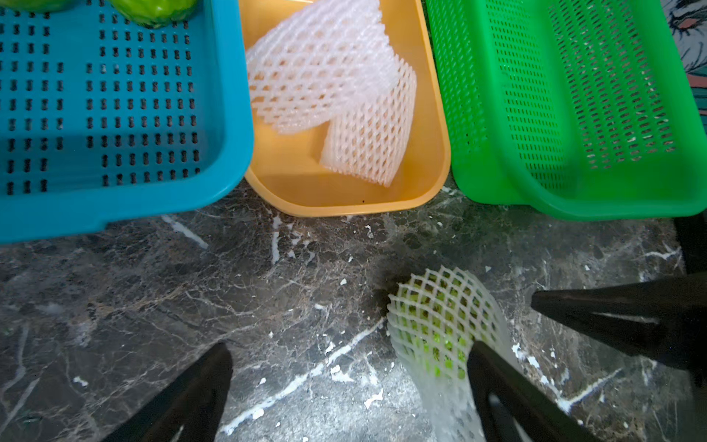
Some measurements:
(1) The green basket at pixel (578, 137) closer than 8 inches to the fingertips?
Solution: Nope.
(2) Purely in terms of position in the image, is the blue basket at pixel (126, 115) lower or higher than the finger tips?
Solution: Higher.
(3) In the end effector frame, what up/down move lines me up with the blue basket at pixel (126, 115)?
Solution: Up by 2.5 inches.
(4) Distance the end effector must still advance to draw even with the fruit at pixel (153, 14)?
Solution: 7.1 inches.
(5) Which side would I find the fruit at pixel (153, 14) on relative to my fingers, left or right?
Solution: Left.
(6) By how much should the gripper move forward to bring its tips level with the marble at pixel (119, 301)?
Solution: 2.8 inches.
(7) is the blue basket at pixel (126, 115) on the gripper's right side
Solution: Nope.
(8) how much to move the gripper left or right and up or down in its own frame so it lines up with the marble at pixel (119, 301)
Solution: Left by 6.5 inches and down by 1.8 inches.
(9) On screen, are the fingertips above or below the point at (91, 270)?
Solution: Below.
